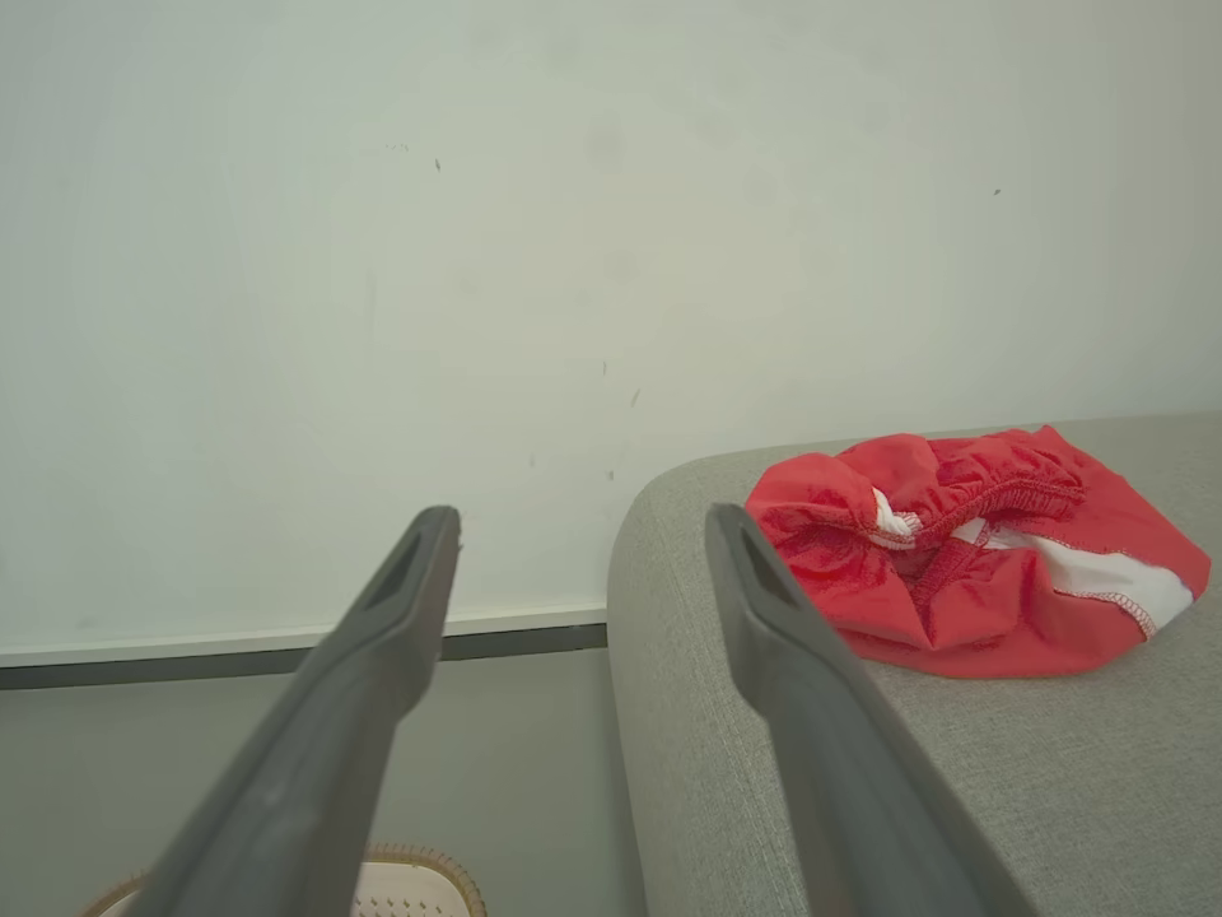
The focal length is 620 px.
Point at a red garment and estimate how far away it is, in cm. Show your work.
Position in the image: (985, 558)
Endpoints: (973, 438), (985, 676)
Apparent size = sqrt((985 - 973)**2 + (676 - 438)**2) = 238 px
Real size ~ 12.3 cm
Distance from the camera = focal length * real size / apparent size = 620 * 12.3 / 238 = 32.0 cm
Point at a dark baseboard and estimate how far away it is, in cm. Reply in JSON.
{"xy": [549, 638], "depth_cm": 81.5}
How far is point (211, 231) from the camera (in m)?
0.592
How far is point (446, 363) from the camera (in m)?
0.658
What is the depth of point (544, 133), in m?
0.572
